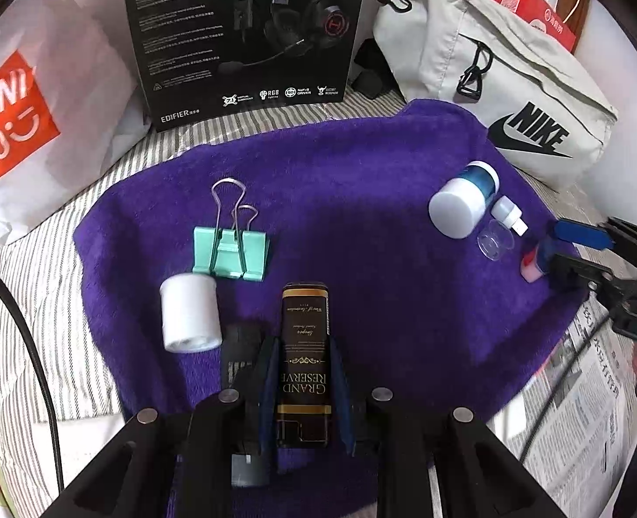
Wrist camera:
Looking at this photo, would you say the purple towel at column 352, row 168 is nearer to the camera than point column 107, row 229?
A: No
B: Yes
A: No
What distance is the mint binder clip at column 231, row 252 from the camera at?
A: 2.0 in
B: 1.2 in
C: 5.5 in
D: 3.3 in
C: 5.5 in
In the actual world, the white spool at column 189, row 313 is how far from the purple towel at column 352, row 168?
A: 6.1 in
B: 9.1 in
A: 6.1 in
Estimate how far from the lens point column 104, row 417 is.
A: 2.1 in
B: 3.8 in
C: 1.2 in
B: 3.8 in
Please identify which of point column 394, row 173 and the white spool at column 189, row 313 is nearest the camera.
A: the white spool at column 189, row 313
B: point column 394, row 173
A: the white spool at column 189, row 313
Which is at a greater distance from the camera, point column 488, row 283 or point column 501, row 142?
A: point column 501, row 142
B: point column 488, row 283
A: point column 501, row 142
